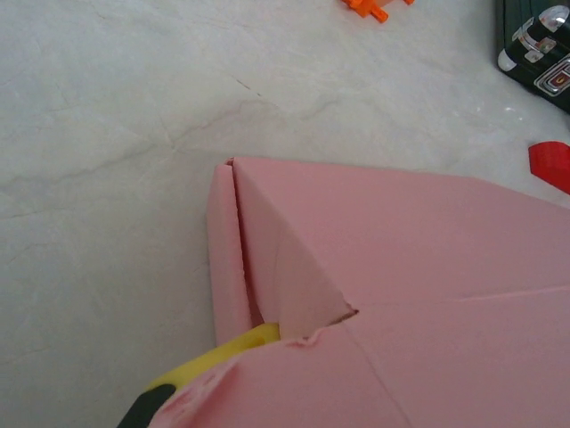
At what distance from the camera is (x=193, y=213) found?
0.171 m

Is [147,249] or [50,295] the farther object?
[147,249]

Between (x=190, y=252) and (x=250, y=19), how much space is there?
18.6cm

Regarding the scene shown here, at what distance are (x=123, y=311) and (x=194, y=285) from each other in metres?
0.031

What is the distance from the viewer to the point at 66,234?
0.147 m

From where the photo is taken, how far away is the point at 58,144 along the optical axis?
0.536ft

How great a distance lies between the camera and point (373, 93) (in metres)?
0.264

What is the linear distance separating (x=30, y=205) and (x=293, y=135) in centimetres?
14.1

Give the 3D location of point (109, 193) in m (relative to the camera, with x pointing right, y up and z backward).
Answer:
(-0.079, 0.010, -0.161)

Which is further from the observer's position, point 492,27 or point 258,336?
point 492,27

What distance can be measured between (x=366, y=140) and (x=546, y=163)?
0.551 feet

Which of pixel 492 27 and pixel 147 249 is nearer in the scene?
pixel 147 249

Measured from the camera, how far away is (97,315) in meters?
0.138

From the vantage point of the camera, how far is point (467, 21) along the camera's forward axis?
0.380 metres

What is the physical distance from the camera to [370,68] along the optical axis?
0.912 feet

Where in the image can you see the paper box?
(392, 232)

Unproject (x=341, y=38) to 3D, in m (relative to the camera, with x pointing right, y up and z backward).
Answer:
(0.050, 0.143, -0.282)

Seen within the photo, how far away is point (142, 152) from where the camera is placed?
0.579 feet
